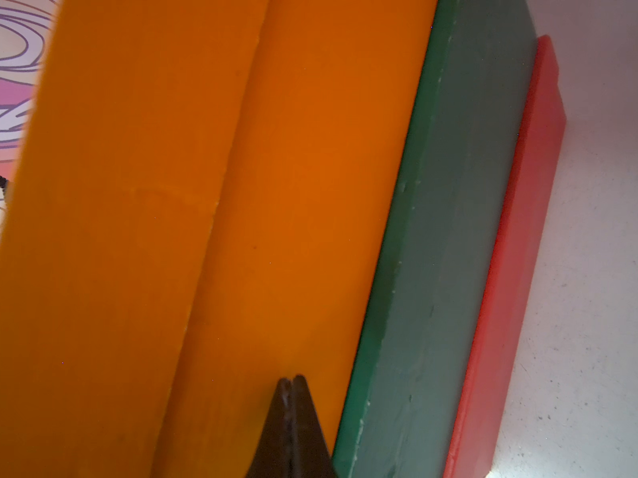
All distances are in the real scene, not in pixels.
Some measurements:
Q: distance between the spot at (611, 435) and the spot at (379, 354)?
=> 247 millimetres
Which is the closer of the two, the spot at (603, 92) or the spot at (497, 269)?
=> the spot at (497, 269)
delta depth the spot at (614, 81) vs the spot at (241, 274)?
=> 197 millimetres
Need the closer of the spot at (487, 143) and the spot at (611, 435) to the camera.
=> the spot at (487, 143)
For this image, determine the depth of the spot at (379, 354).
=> 118 millimetres
